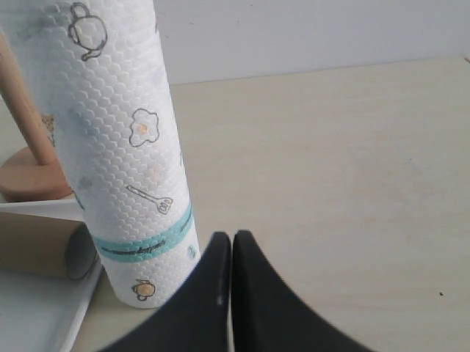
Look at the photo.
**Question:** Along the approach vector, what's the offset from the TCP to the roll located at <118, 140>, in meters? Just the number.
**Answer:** 0.102

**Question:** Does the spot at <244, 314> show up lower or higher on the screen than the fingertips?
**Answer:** lower

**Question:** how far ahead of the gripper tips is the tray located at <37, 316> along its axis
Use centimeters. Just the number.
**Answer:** 14.2

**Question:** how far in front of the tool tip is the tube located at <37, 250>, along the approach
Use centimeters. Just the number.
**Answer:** 16.7

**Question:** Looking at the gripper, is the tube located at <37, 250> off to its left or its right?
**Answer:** left

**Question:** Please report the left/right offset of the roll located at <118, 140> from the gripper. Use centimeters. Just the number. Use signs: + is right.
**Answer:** -6.6

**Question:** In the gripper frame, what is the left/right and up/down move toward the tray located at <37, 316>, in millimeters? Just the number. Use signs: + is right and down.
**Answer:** (-163, 157)

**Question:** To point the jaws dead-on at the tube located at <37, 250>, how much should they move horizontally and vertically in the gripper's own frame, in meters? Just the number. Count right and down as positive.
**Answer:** (-0.166, 0.109)

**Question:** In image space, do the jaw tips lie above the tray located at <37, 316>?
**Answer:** yes

